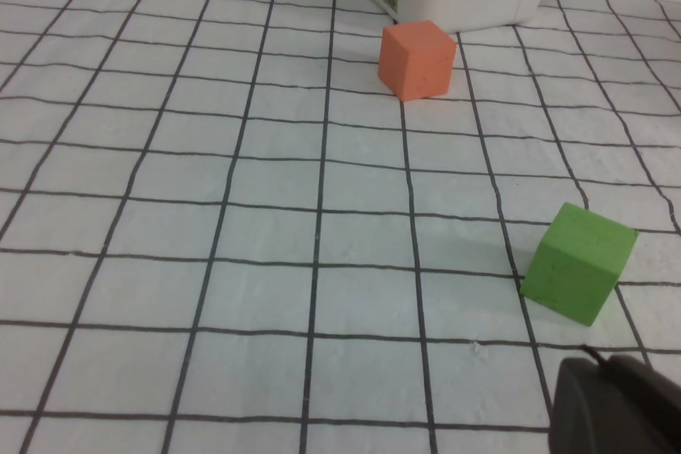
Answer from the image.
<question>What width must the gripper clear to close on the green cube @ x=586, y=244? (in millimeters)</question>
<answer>Approx. 34 mm</answer>
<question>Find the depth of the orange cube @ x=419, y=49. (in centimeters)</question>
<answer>Approx. 37.1 cm</answer>
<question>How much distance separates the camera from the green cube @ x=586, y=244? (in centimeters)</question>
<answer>Approx. 25.7 cm</answer>
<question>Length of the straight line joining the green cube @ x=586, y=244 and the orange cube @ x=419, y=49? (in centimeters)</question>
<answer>Approx. 17.6 cm</answer>
